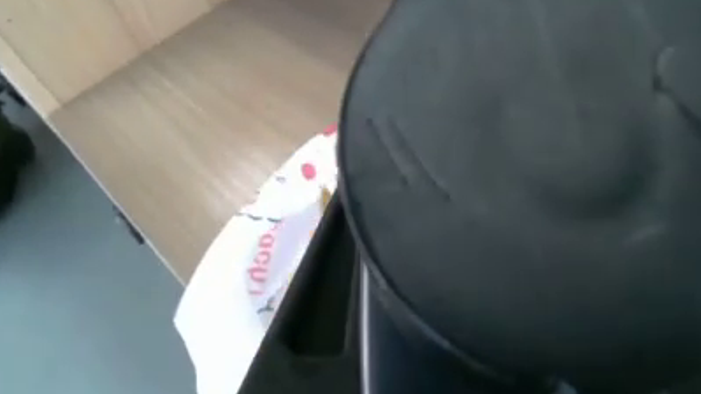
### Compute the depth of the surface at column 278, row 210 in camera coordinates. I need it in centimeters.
Looks like 36.0 centimeters.

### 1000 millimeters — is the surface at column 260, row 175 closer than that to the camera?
yes

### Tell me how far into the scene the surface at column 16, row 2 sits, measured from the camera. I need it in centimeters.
I'd estimate 66.5 centimeters.

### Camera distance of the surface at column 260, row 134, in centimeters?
Somewhere near 64.1 centimeters.

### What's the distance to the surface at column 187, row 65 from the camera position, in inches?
Its depth is about 30.4 inches.

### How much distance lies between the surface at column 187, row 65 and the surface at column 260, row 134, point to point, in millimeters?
They're about 200 millimeters apart.

